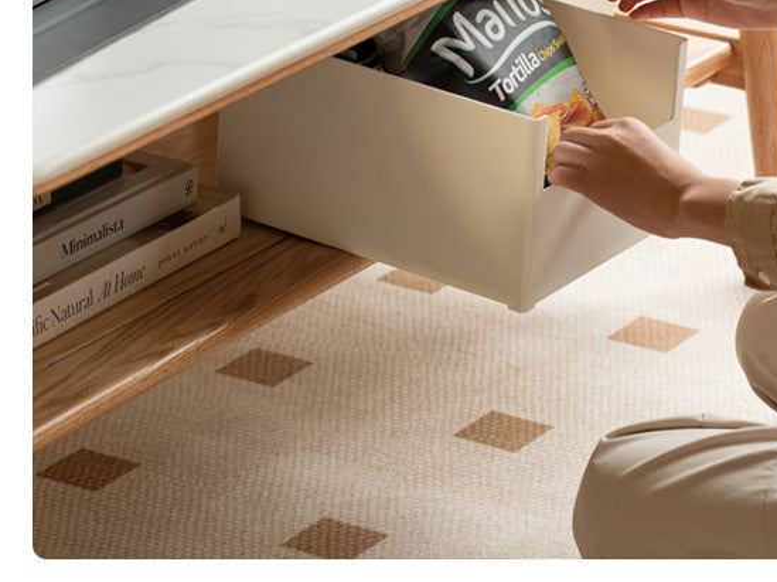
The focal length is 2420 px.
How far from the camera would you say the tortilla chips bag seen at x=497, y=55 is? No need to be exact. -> 181 cm
